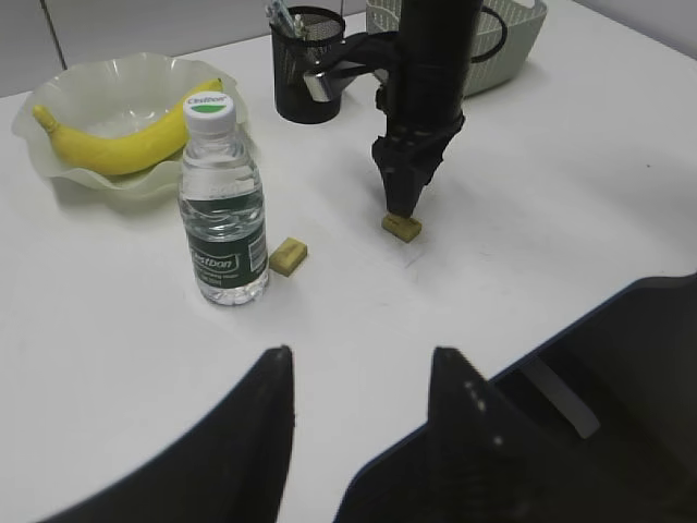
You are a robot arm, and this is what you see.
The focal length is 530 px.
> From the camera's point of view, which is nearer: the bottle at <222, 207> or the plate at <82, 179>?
bottle
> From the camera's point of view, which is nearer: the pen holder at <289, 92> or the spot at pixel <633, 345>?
pen holder at <289, 92>
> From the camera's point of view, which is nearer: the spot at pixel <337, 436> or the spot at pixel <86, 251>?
spot at pixel <337, 436>
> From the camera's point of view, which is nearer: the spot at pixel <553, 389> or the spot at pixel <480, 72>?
spot at pixel <480, 72>
